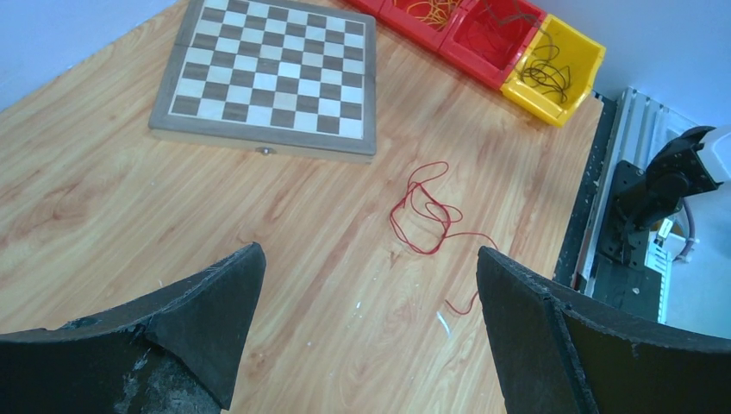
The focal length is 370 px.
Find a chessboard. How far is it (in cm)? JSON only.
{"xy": [267, 86], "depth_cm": 52.1}
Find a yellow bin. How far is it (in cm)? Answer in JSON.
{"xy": [549, 82], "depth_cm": 68.9}
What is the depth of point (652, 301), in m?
0.521
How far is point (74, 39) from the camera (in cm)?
47.9
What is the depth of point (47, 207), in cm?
41.2
